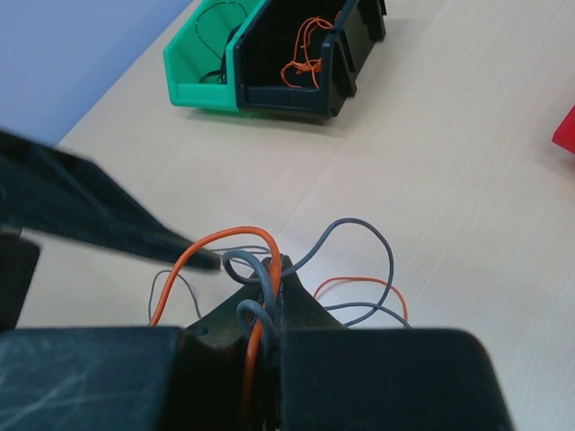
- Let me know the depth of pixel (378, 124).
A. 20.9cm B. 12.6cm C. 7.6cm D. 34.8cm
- D
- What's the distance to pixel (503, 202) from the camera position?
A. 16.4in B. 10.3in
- B
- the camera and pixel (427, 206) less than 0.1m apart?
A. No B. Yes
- A
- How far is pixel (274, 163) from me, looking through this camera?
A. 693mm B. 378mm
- B
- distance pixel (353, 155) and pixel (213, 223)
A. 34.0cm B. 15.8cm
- B
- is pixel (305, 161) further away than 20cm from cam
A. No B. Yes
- B
